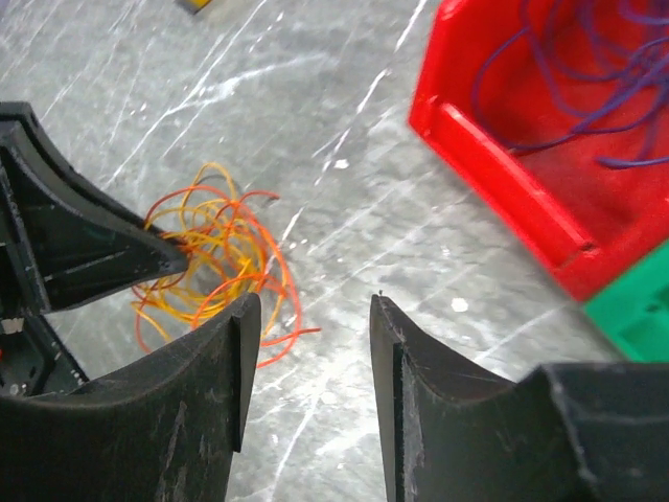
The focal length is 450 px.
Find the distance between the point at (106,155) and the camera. 39.8 centimeters
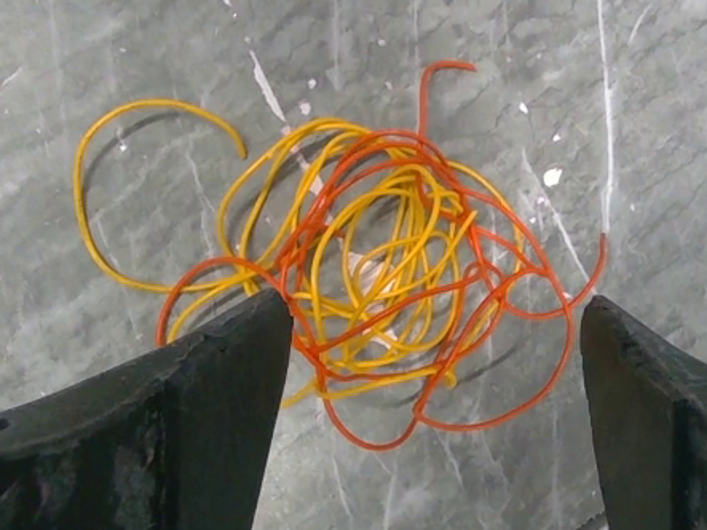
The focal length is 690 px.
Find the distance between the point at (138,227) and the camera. 23.3 centimeters
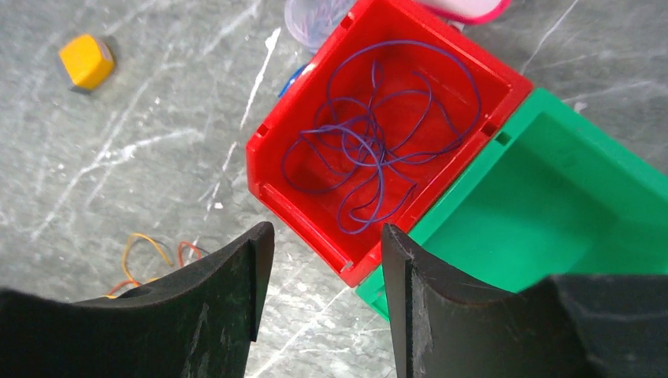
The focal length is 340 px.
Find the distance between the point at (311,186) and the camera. 30.3 centimeters
